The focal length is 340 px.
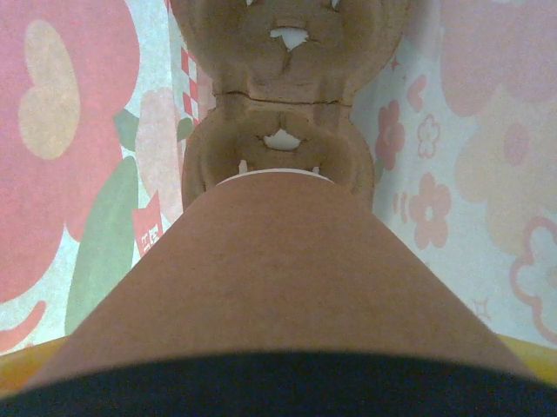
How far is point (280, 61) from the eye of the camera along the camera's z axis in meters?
0.151

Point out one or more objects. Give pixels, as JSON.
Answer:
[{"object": "coffee cup", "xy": [278, 287]}, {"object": "two-pocket pulp carrier", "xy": [278, 95]}]

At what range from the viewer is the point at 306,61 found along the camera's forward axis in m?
0.150

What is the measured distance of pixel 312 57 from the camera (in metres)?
0.150
